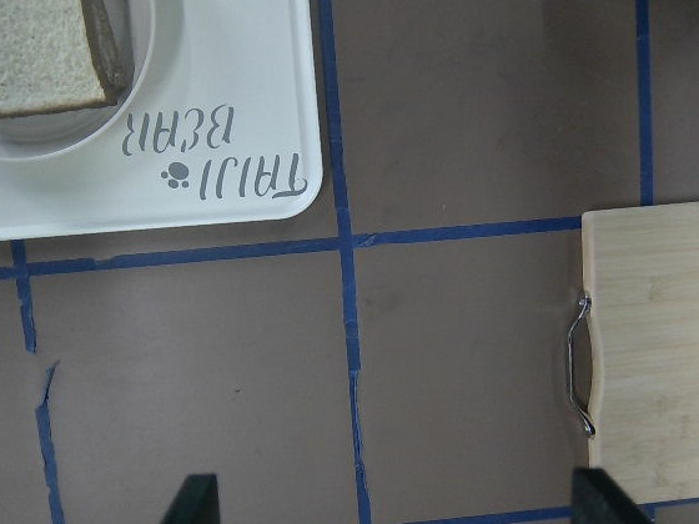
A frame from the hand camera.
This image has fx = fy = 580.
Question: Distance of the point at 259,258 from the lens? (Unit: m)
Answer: Estimated at 0.443 meters.

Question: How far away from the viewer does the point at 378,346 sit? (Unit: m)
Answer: Roughly 0.455 meters.

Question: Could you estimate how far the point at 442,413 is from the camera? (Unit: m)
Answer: 0.463 meters or so.

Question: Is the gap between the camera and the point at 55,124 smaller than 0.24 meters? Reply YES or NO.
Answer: NO

